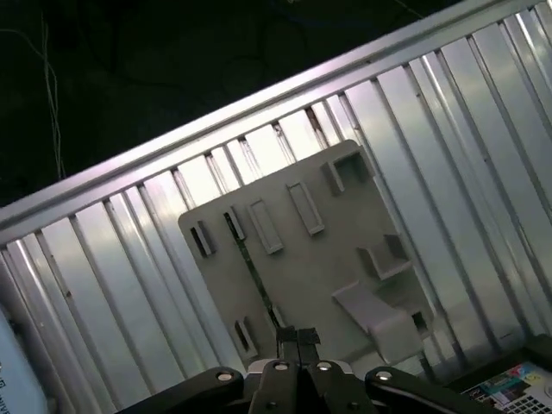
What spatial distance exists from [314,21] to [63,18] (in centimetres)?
87.4

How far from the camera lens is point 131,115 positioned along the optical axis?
1.178m

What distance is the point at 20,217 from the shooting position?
1.184ft

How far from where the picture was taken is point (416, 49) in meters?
0.373

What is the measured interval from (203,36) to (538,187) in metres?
1.132

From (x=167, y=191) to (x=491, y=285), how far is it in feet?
1.204

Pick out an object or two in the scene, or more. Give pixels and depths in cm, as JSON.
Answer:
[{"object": "grey fixture plate", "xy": [318, 267], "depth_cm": 35.9}]

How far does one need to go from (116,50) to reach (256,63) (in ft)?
1.602

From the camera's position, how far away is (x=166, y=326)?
365 millimetres

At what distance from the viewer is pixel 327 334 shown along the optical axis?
0.360m

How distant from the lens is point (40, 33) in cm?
117.4

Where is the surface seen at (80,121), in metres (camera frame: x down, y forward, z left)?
(-0.314, 1.178, 0.681)

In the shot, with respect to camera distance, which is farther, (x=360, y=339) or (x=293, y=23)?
(x=293, y=23)

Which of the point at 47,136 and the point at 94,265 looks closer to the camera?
the point at 94,265

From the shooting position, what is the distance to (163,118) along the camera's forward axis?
1.178 metres

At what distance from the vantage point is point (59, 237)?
36.2 centimetres

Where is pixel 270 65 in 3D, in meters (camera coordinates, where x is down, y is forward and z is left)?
(-0.509, 1.185, 0.019)
